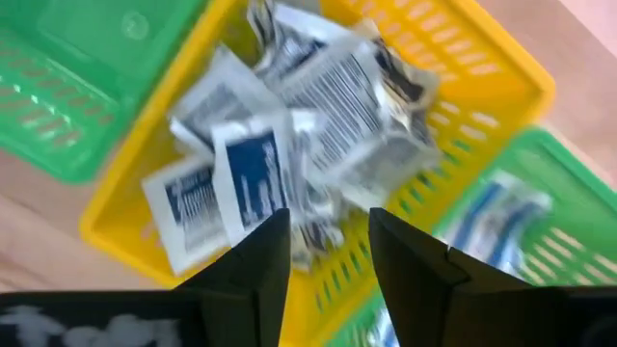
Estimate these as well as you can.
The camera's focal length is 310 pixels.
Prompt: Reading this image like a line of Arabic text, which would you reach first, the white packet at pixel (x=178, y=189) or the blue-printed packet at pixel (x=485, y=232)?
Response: The blue-printed packet.

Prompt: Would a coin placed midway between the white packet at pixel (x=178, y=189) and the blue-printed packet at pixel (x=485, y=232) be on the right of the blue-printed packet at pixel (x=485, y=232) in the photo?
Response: No.

